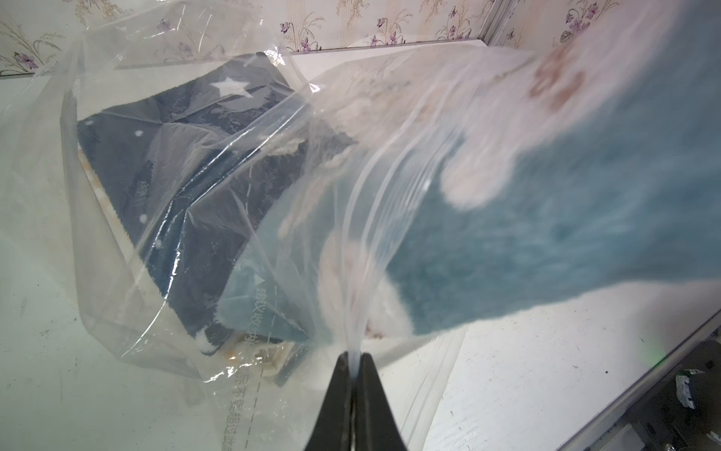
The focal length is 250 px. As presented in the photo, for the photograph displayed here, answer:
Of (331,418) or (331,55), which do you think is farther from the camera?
(331,55)

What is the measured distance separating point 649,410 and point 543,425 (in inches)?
5.41

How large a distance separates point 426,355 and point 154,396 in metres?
0.274

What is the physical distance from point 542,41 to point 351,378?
0.870 meters

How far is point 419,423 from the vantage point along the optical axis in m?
0.258

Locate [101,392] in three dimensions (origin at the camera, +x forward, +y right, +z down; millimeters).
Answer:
(231, -234, 146)

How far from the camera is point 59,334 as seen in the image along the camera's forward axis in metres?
0.245

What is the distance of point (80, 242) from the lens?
281 mm

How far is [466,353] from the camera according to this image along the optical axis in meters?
0.298

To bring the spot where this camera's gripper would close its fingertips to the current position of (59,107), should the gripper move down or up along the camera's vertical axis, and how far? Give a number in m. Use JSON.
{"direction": "up", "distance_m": 0.208}

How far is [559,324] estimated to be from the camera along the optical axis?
33.4 centimetres

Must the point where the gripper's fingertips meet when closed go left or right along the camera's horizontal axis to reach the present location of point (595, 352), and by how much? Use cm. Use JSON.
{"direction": "right", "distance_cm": 30.5}

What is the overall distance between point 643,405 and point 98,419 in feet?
1.878

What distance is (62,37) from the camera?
1.296ft

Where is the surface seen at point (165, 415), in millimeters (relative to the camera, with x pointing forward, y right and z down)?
(230, -175, 165)

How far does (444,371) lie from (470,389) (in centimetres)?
3.3

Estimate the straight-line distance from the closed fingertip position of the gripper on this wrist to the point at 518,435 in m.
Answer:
0.290

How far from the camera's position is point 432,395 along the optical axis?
0.272 m

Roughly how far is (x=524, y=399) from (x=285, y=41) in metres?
0.693

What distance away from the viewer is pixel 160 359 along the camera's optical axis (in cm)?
24.7

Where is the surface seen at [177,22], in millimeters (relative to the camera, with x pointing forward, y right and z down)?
(439, -313, -327)

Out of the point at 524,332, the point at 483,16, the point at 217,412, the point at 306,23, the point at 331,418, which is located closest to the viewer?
the point at 331,418

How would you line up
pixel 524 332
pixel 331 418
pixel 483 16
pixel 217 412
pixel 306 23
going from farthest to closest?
pixel 483 16
pixel 306 23
pixel 524 332
pixel 217 412
pixel 331 418

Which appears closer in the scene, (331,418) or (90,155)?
(331,418)

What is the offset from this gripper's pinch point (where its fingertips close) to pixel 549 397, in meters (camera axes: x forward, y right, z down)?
(0.194, 0.221, 0.138)

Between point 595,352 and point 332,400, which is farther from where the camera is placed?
point 595,352

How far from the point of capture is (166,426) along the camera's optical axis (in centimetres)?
22.7
